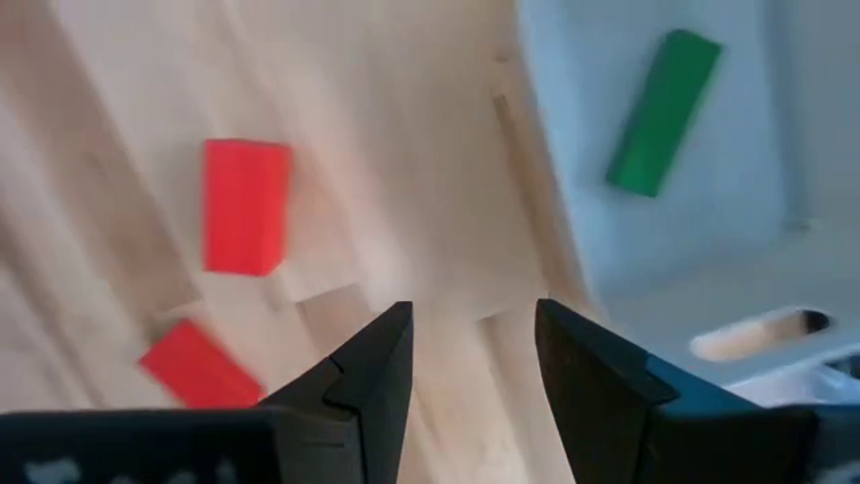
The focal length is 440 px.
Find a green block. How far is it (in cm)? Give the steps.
Position in the image: (685, 61)
Endpoints: (631, 192), (696, 35)
Size in the image = sqrt((696 - 631)**2 + (192 - 35)**2) = 170 px
Real size ~ 7.6 cm
Distance = focal length * real size / size in the image = 440 * 7.6 / 170 = 19.7 cm
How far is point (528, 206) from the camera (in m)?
0.234
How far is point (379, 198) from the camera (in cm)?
22.8
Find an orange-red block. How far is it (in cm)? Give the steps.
Position in the image: (246, 168)
Endpoints: (247, 140), (247, 274)
Size in the image = 274 - 140 = 134 px
Real size ~ 6.1 cm
Distance = focal length * real size / size in the image = 440 * 6.1 / 134 = 20.0 cm
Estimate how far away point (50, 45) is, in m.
0.201
